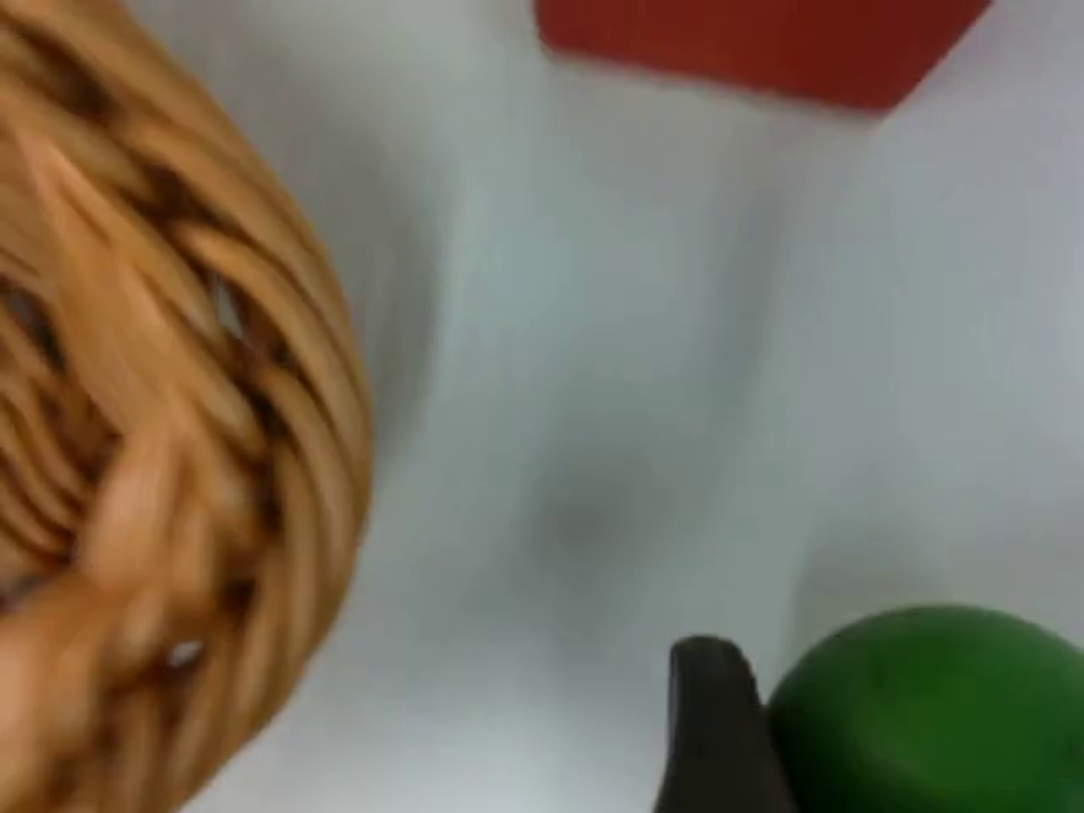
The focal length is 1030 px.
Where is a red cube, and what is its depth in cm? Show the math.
Position in the image: (763, 38)
Endpoints: (571, 56), (944, 56)
Size in pixels = 944 - 571 = 373 px
Real size ≈ 4.8 cm
Distance = focal length × real size / size in pixels = 1030 × 4.8 / 373 = 13.3 cm
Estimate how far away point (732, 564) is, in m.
0.146
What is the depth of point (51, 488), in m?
0.129
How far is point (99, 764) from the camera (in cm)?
9.0
